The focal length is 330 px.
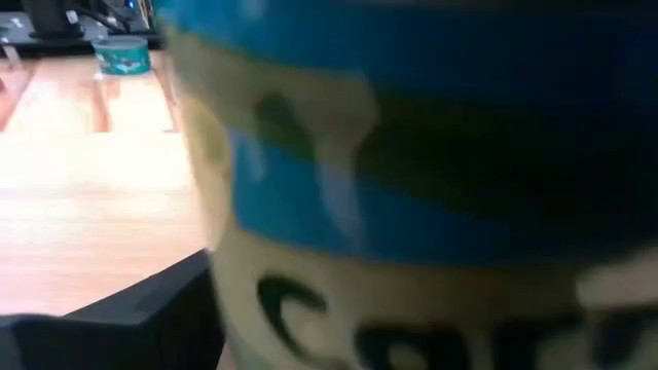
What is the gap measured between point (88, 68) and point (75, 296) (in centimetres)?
45.5

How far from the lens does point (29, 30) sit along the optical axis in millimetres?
492

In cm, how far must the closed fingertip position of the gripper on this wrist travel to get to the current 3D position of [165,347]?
6.4

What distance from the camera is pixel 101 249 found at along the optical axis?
14.2 centimetres

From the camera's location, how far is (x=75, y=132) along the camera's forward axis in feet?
1.01

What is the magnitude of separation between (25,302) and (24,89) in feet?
1.27

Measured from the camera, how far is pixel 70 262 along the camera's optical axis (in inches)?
5.31

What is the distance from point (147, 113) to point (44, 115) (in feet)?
0.31

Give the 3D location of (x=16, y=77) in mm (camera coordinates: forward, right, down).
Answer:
(408, -382, -136)

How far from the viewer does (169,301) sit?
61 millimetres

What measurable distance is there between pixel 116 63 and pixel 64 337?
19.38 inches

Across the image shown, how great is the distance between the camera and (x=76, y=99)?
37.0cm

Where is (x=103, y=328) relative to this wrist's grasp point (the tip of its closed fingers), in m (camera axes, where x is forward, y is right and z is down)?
(-0.064, -0.041, 0.001)

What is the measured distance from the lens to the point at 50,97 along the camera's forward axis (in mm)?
368

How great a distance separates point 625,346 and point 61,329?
0.08 meters

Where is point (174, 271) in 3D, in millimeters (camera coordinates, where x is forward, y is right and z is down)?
(75, -34, 19)

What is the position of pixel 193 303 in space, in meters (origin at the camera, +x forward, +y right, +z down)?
(0.069, -0.028, 0.024)

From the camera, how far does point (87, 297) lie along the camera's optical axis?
12.3 centimetres

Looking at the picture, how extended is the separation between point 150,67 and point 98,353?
51.3cm

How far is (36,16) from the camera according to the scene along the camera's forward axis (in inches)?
17.94
